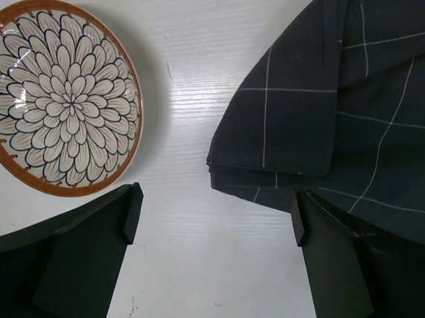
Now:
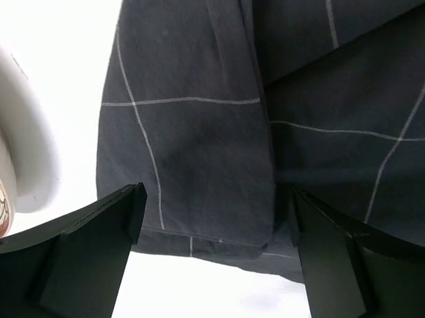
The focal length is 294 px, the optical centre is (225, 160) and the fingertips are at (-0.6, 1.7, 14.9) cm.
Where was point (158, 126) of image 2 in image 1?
[276, 106]
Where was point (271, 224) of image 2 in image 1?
[329, 163]
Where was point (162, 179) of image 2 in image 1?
[268, 136]
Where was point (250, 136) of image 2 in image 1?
[326, 111]
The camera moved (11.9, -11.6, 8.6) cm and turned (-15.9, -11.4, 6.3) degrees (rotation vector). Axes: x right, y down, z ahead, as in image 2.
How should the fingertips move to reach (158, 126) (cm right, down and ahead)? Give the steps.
Same point in image 1: (276, 106)
Lens distortion: small
Without the rotation = (276, 106) rotated by (15.9, 11.4, -6.3) degrees = (336, -2)
Disparity in x = 336 - 158 = 178 px
Pixels from centre = 336 - 225 = 111 px
Depth = (focal length · move right - pixels from centre · move ahead) / disparity = (294 · 11.9 - 111 · 8.6) / 178 = (3498.6 - 954.6) / 178 = 2544 / 178 = 14.3 cm
Right of the camera = (x - centre x) · depth / focal length = (158 - 225) · 14.3 / 294 = -3.3 cm
Down from the camera = (y - centre y) · depth / focal length = (126 - 160) · 14.3 / 294 = -1.7 cm
From the fingertips = (right, down, depth) - fingertips = (-3.3, -1.7, 14.3) - (-0.6, 1.7, 14.9) = (-2.7, -3.4, -0.6) cm
Between the fingers? no
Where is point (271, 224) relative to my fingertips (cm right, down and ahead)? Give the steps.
Same point in image 1: (329, 163)
Lens distortion: small
Without the rotation = (329, 163) rotated by (15.9, 11.4, -6.3) degrees = (402, 58)
Disparity in y = 58 - 224 = -166 px
Pixels from centre = 58 - 160 = -102 px
Depth = (focal length · move down - pixels from centre · move ahead) / disparity = (294 · (-11.6) - (-102) · 8.6) / (-166) = (-3410.4 - (-877.2)) / (-166) = -2533.2 / (-166) = 15.3 cm
Right of the camera = (x - centre x) · depth / focal length = (271 - 225) · 15.3 / 294 = 2.4 cm
Down from the camera = (y - centre y) · depth / focal length = (224 - 160) · 15.3 / 294 = 3.3 cm
From the fingertips = (right, down, depth) - fingertips = (2.4, 3.3, 15.3) - (-0.6, 1.7, 14.9) = (3.0, 1.6, 0.4) cm
Between the fingers? maybe
